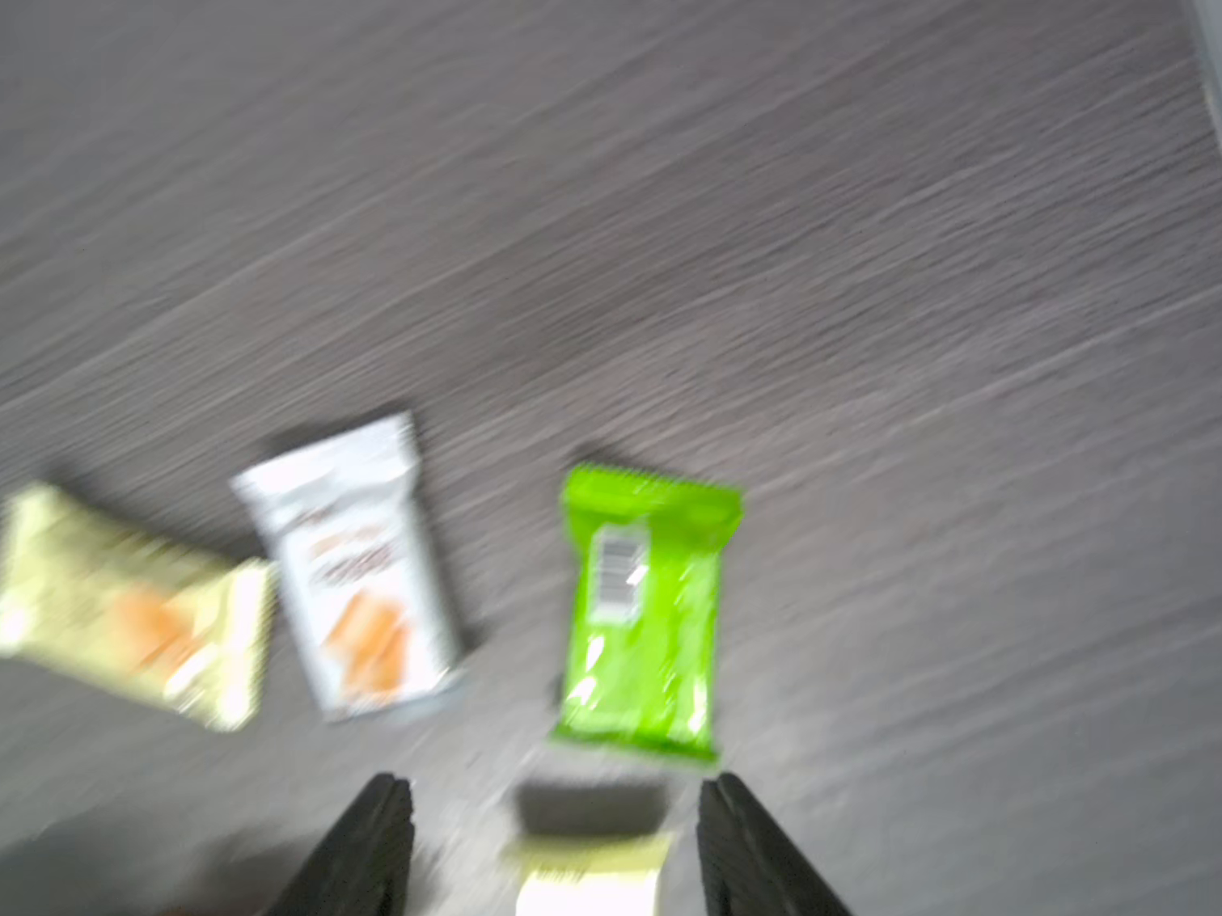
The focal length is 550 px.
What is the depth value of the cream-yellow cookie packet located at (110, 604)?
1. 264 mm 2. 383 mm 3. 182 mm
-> 3
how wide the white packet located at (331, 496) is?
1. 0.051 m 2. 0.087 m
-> 1
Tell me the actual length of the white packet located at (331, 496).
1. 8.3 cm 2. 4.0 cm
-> 1
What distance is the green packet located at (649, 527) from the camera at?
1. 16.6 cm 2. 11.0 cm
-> 1
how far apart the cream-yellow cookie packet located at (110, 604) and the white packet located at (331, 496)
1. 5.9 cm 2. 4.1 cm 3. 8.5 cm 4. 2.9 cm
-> 3
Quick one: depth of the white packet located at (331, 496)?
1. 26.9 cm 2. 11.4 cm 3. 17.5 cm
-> 3
